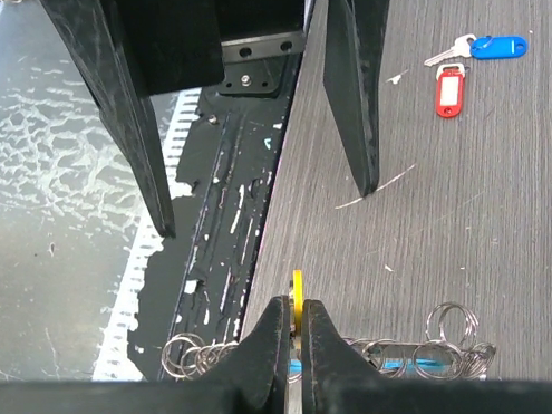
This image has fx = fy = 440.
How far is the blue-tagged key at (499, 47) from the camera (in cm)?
38.4
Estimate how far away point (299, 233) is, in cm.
38.8
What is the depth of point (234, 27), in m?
0.199
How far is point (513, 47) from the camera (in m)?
0.395
